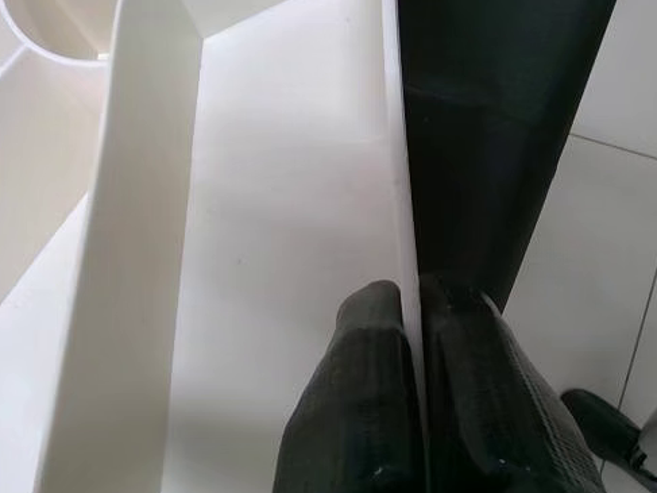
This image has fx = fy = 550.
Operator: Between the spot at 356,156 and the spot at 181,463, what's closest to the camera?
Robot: The spot at 181,463 sits closer.
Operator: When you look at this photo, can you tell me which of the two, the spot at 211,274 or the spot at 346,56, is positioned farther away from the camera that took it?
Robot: I think the spot at 346,56.
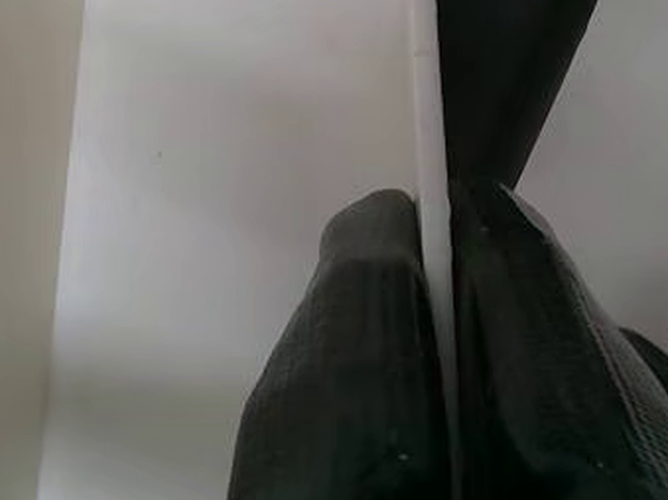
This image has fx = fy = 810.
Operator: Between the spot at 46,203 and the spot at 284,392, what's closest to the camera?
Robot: The spot at 284,392 sits closer.
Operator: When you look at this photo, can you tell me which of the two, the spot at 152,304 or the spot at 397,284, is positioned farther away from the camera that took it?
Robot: I think the spot at 152,304.
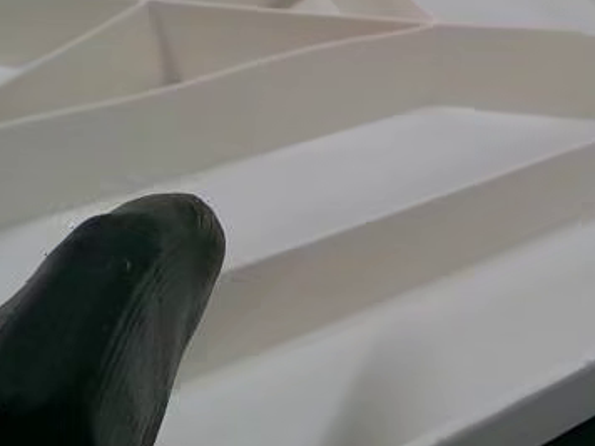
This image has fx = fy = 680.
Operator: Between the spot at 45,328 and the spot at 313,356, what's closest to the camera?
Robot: The spot at 45,328 sits closer.
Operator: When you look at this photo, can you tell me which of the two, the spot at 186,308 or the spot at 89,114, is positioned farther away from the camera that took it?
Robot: I think the spot at 89,114.
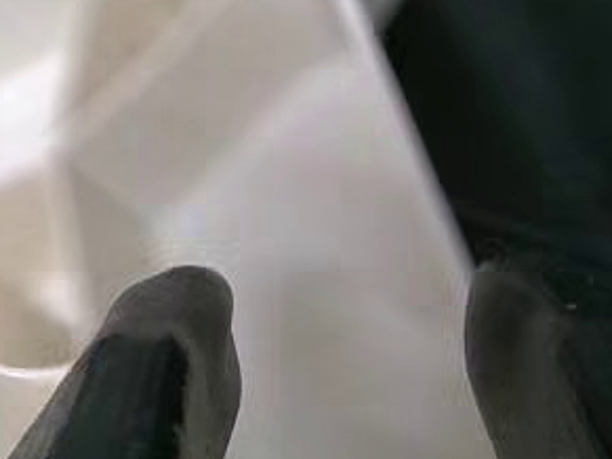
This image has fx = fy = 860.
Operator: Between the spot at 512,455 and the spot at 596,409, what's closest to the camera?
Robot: The spot at 596,409 sits closer.
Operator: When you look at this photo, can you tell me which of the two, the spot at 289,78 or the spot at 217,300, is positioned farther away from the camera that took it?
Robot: I think the spot at 289,78.
